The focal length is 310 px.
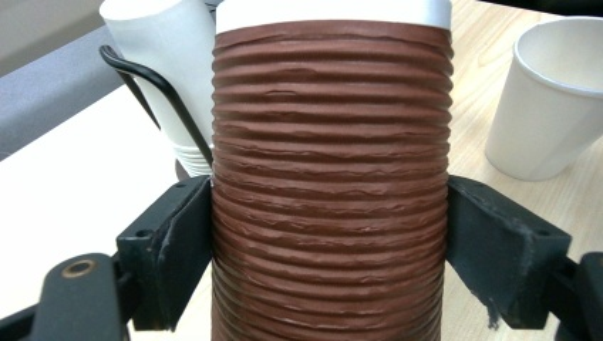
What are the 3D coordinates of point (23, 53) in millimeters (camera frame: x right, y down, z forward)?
(-1066, -453, 1177)

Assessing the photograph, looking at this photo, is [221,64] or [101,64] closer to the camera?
[221,64]

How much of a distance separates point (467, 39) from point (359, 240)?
35.6 cm

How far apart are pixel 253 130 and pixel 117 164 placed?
0.300 meters

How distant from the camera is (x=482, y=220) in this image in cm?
7.3

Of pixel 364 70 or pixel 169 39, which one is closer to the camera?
pixel 364 70

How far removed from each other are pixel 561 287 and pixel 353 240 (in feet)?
0.136

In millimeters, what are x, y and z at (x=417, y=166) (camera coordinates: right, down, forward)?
(26, -1, 68)

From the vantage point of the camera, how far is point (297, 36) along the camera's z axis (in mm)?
61

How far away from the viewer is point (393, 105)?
0.063 metres

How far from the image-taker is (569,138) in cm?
18.4

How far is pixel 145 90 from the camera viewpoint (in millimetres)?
192

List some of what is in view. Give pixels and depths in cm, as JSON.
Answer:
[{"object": "brown cup", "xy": [330, 176], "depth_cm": 6.3}]

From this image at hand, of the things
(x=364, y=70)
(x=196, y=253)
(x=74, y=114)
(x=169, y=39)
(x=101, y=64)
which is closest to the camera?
(x=364, y=70)

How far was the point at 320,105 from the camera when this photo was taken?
6.1cm

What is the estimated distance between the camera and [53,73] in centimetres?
179.3

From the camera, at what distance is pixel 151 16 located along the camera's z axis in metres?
0.154

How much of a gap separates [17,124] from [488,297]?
2087 mm
